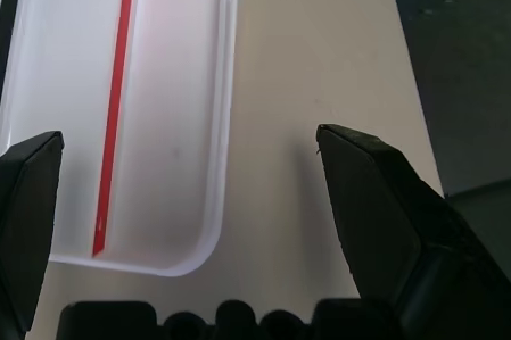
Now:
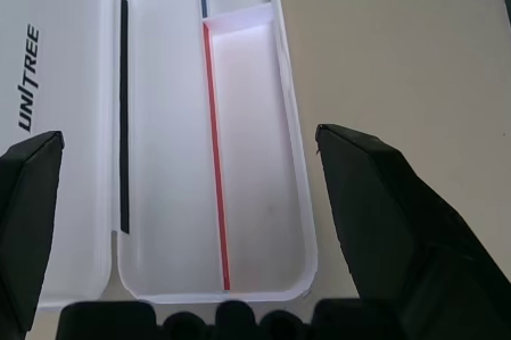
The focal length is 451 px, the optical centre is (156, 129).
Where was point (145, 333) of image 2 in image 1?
on the gripper
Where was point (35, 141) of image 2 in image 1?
on the gripper
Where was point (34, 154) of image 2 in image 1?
on the gripper
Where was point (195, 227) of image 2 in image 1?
hidden
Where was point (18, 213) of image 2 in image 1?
on the gripper
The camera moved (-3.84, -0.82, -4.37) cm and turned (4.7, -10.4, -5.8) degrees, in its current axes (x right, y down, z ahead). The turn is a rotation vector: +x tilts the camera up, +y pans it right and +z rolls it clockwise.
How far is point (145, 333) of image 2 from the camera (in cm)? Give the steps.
In image 1: it moves with the camera, so can't triangulate
Depth ≈ 6.1 cm
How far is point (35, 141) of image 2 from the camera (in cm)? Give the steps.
In image 1: it moves with the camera, so can't triangulate
Depth ≈ 11.3 cm
